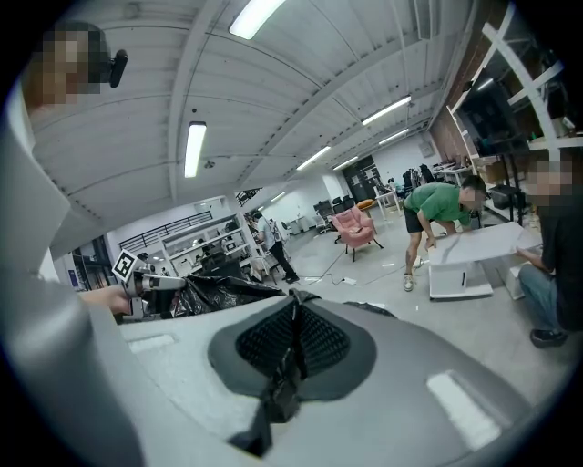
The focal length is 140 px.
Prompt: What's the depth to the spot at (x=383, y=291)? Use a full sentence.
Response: Along the camera's viewing axis, the spot at (x=383, y=291) is 52.6 inches out.

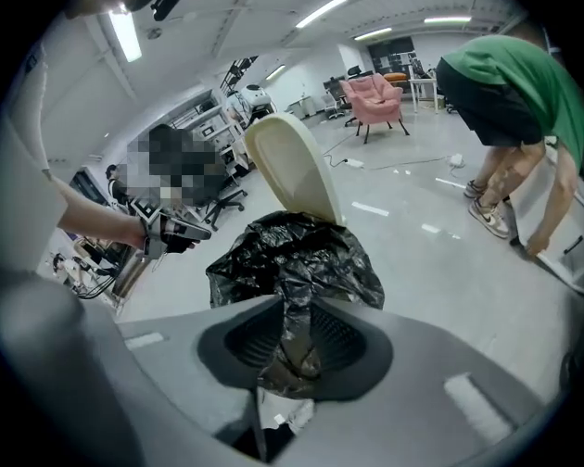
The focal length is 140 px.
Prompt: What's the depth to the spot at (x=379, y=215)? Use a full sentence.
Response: Along the camera's viewing axis, the spot at (x=379, y=215) is 28.5 inches out.

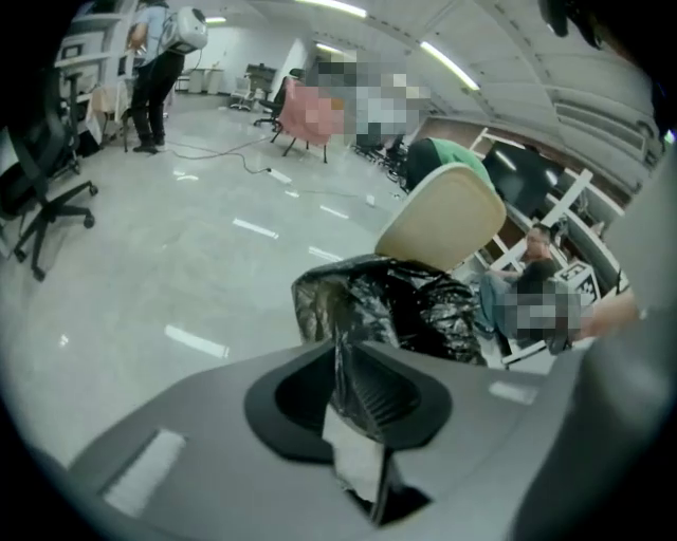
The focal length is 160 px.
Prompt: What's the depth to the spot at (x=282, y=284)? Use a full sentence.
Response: Along the camera's viewing axis, the spot at (x=282, y=284) is 24.9 inches out.

